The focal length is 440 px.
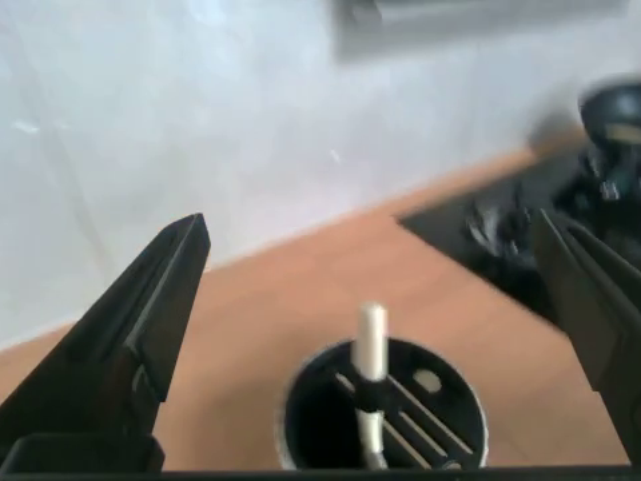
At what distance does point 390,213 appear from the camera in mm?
876

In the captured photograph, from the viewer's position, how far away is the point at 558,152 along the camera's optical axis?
1072 mm

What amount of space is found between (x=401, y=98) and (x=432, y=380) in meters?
0.624

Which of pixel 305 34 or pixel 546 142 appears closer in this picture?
pixel 305 34

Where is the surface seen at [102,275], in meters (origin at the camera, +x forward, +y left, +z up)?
(0.668, 0.333, -0.054)

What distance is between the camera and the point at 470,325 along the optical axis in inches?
24.87

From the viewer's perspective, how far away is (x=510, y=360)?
57.7 cm

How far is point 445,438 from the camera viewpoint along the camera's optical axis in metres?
0.278

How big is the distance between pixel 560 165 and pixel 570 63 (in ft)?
0.847

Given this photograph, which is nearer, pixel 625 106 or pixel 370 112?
pixel 370 112

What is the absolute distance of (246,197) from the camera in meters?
0.742

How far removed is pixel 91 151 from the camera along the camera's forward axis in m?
0.569

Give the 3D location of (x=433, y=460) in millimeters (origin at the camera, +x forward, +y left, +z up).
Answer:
(268, -71, -139)

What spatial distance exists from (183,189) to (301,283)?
0.236 m

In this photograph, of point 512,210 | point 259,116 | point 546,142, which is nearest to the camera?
point 259,116

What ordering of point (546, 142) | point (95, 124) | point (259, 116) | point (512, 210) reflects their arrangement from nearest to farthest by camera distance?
point (95, 124) → point (259, 116) → point (512, 210) → point (546, 142)

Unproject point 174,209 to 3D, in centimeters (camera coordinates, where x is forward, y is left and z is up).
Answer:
(67.5, 22.5, 4.9)

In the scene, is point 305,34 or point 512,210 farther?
point 512,210

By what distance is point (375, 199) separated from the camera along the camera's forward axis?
0.925m

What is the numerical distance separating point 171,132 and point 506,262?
586 millimetres

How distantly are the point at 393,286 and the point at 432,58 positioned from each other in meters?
0.431

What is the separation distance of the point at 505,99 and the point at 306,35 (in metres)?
0.555

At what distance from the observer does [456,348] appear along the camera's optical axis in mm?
597
